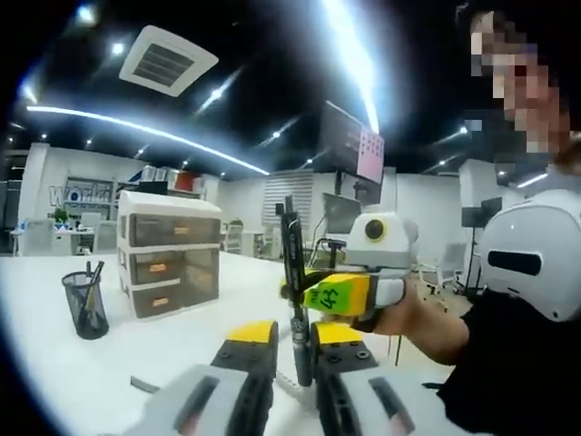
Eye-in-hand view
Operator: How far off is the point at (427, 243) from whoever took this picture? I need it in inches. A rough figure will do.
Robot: 153in
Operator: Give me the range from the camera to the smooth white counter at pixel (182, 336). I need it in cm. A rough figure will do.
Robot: 25cm
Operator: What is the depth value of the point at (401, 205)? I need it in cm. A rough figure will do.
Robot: 427cm
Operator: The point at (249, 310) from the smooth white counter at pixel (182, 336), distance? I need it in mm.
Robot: 178mm
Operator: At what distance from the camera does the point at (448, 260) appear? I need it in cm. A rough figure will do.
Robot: 203cm
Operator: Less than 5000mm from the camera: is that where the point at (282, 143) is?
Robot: Yes
